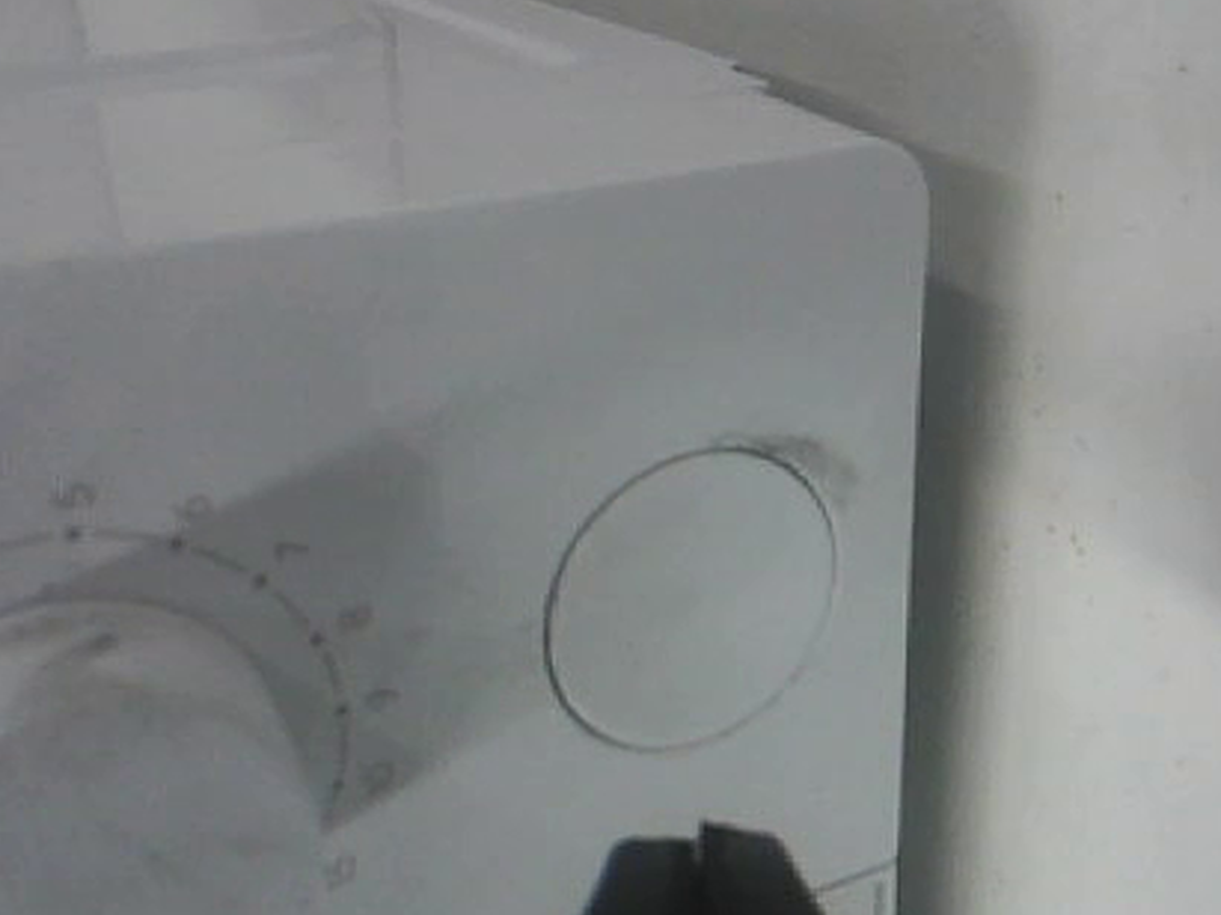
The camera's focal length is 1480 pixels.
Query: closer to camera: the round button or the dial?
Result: The dial.
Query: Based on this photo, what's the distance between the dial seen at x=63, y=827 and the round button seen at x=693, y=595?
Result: 6.6 centimeters.
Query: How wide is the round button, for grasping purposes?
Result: 3.6 centimeters.
